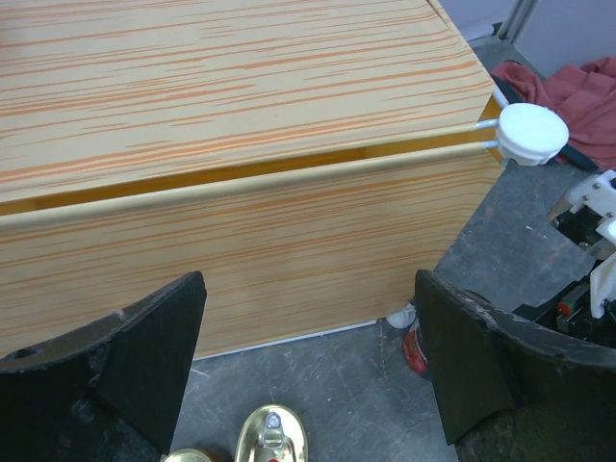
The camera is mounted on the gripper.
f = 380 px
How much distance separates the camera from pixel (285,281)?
30 cm

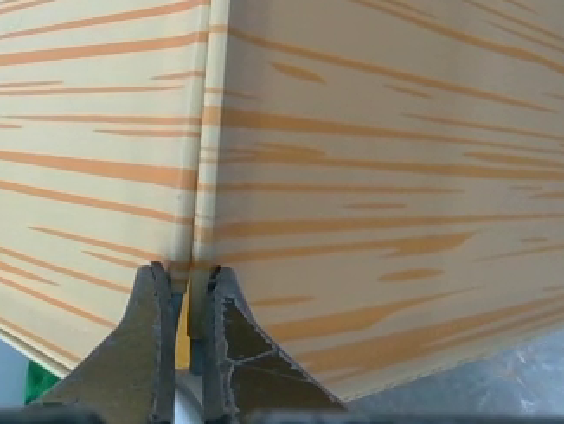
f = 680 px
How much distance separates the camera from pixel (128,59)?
15 cm

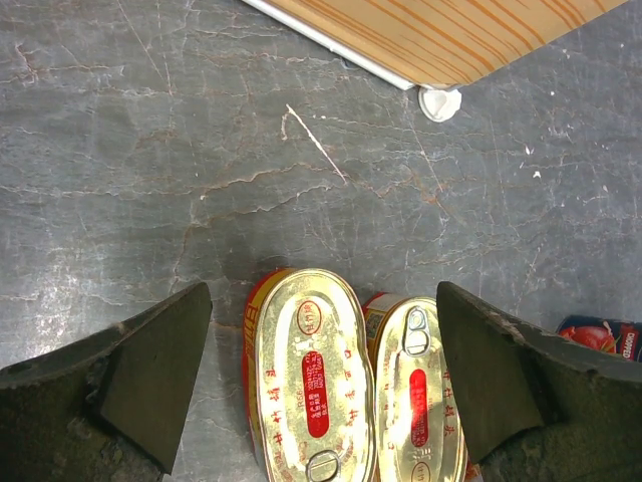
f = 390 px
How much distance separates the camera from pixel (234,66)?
25 cm

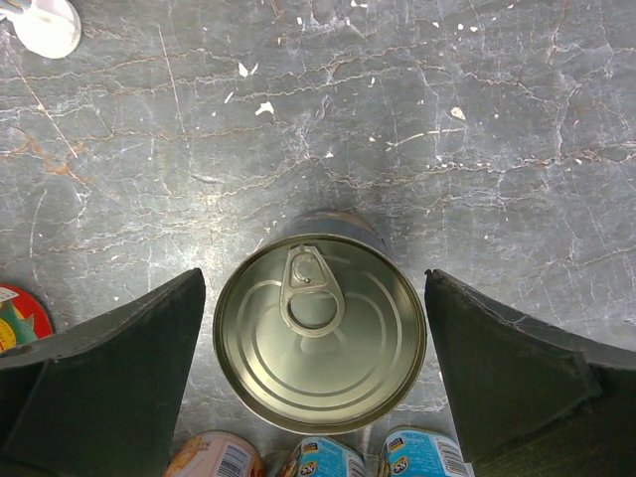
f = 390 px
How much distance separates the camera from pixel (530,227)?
23 cm

